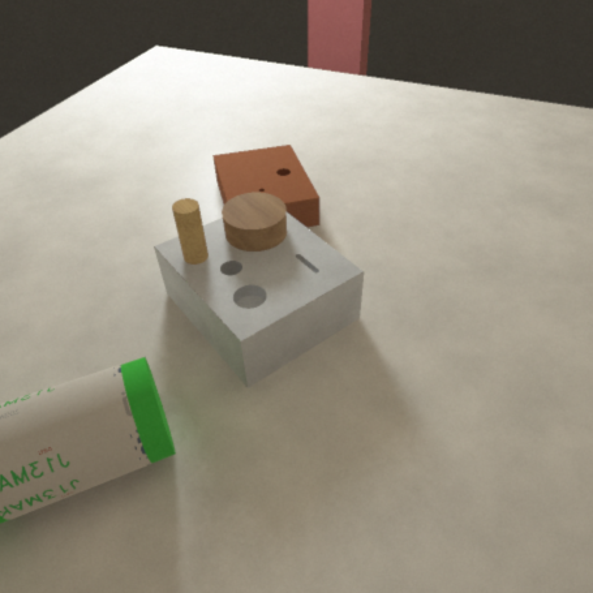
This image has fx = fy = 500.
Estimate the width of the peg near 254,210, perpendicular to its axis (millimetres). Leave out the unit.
53

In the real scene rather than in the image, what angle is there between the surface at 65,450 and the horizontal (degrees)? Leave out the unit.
47

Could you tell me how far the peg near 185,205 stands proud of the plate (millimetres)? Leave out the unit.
49

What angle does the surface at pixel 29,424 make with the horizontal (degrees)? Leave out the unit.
10

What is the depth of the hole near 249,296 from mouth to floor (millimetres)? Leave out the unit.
11

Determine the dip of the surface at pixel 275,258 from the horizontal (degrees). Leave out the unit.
0

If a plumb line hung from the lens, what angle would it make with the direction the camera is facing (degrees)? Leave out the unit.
45

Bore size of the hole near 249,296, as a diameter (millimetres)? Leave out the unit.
25

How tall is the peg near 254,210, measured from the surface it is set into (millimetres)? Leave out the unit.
23

